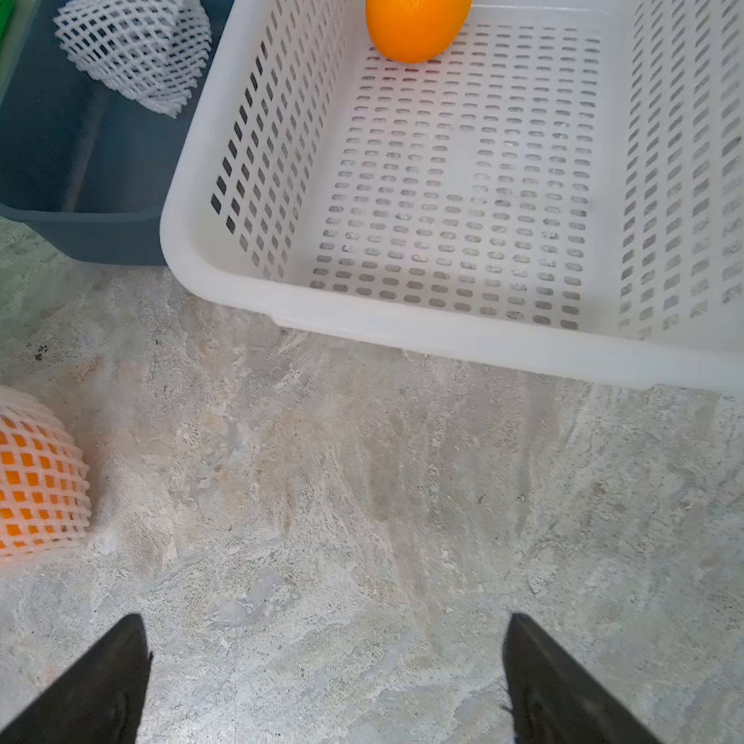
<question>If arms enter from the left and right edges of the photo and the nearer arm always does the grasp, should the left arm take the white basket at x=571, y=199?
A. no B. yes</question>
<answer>A</answer>
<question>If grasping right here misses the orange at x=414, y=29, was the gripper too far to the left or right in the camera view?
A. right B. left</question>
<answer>B</answer>
